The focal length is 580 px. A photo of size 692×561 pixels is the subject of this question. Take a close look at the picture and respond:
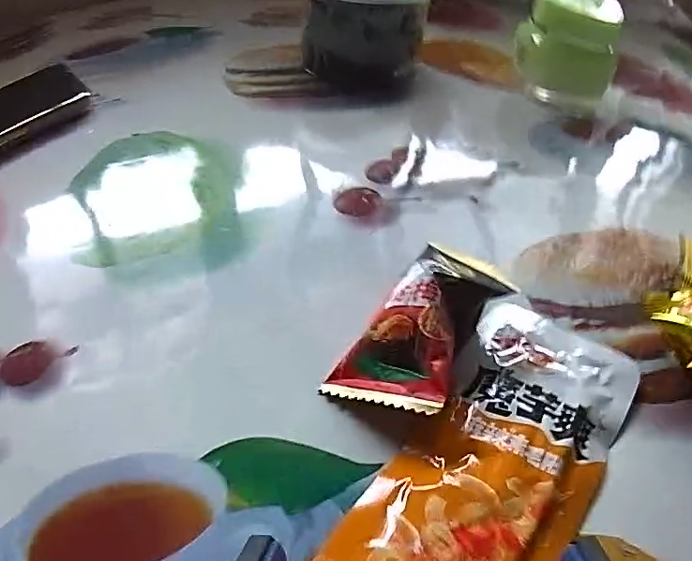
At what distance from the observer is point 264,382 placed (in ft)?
0.529

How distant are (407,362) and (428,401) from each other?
0.013 metres

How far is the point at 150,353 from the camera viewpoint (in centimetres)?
16.7

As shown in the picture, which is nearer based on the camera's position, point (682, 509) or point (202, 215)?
point (682, 509)

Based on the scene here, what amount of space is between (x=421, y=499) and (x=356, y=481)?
0.019 metres

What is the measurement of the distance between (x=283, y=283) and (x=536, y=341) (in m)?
0.083

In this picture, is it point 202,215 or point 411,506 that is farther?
point 202,215

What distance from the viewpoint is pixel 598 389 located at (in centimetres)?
15.7

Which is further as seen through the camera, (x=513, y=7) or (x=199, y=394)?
(x=513, y=7)

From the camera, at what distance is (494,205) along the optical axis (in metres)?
0.226

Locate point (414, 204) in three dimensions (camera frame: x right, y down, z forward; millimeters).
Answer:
(26, -30, 222)

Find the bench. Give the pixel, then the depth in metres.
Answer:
[142,299], 0.183 metres

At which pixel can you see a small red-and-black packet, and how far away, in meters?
(409, 346), 0.152 meters

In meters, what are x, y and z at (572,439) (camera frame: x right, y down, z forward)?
(0.061, 0.042, 0.142)

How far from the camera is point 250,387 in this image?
6.29 inches

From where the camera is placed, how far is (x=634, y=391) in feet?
0.524

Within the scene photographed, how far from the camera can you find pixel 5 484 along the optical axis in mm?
135

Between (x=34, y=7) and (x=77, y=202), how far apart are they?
1.119 ft

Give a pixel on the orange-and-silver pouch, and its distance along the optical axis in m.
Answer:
(470, 505), 0.127 m

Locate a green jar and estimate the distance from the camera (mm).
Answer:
(568, 41), 272 mm

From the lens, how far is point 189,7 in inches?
15.66
